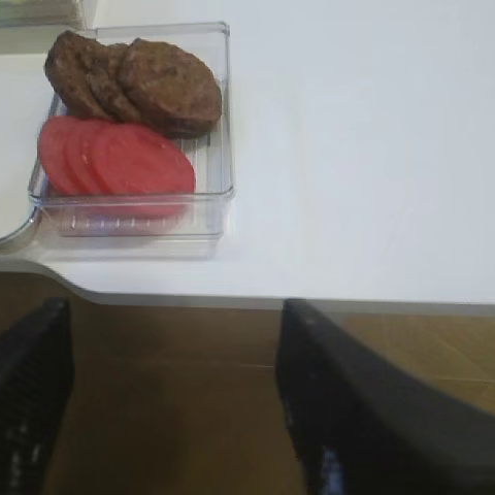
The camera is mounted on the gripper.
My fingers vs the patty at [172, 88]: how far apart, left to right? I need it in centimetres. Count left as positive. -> 0.1
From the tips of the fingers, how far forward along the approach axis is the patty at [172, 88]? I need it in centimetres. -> 30.5
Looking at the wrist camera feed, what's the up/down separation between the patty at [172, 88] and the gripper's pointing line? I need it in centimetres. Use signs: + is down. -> -2.7
